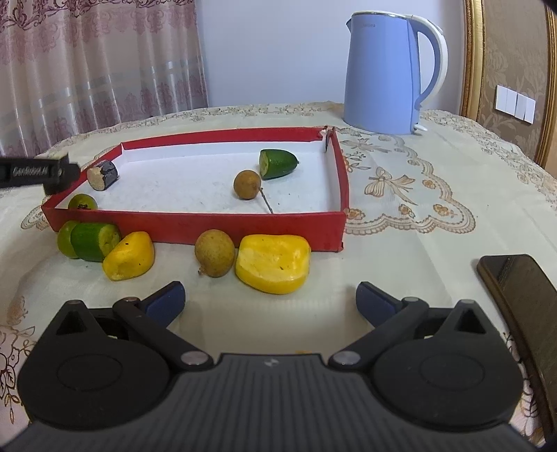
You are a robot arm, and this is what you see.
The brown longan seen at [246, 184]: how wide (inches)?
1 in
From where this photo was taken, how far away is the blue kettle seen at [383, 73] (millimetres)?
358 mm
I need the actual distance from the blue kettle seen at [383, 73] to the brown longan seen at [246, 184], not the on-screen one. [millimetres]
327 mm
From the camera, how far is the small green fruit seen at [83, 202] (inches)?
8 in
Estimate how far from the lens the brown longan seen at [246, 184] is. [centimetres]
23 cm
